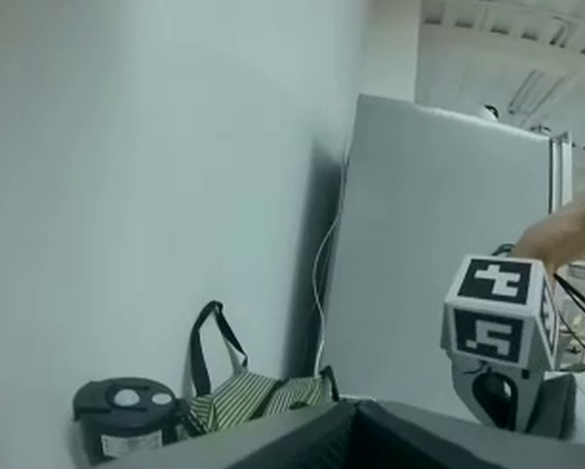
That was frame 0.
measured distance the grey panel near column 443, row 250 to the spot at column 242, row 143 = 535 mm
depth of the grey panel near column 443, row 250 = 665 mm
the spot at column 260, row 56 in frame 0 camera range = 504 mm
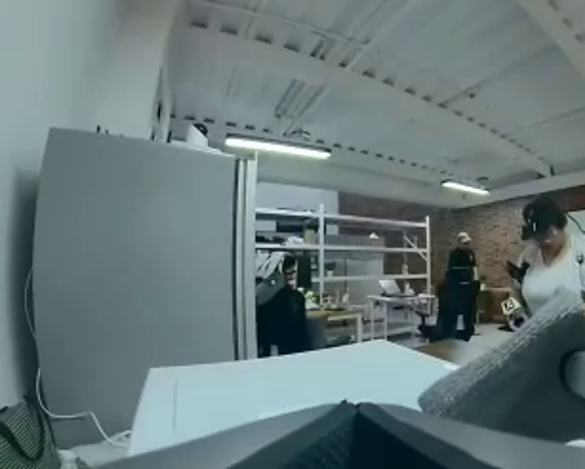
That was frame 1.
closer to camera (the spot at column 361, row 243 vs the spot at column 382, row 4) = the spot at column 382, row 4
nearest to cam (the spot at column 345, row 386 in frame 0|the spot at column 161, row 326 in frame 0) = the spot at column 161, row 326 in frame 0
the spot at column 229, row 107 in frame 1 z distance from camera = 3977 mm
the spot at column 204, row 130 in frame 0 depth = 405 mm
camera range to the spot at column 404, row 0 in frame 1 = 1886 mm
